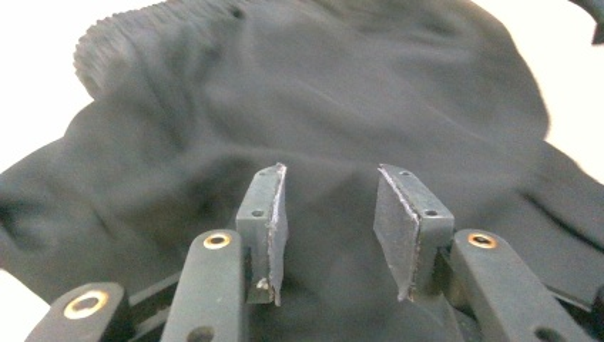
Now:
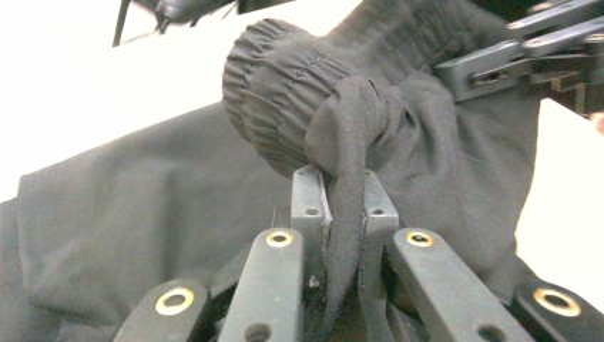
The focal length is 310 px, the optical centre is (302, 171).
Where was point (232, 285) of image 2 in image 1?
on the gripper
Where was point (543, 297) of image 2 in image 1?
on the gripper
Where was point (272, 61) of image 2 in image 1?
out of view
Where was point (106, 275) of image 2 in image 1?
out of view
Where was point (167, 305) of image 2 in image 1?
on the gripper
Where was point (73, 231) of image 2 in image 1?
out of view
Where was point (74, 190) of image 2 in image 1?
out of view
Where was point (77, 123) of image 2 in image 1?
out of view
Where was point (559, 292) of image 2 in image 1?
on the gripper
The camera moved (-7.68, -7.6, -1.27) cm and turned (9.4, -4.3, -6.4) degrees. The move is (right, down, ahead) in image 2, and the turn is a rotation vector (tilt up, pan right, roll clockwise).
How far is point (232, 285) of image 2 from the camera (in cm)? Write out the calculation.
Same point in image 1: it moves with the camera, so can't triangulate
Estimated depth ≈ 6.5 cm
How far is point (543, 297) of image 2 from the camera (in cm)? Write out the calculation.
Same point in image 1: it moves with the camera, so can't triangulate
Estimated depth ≈ 5.5 cm
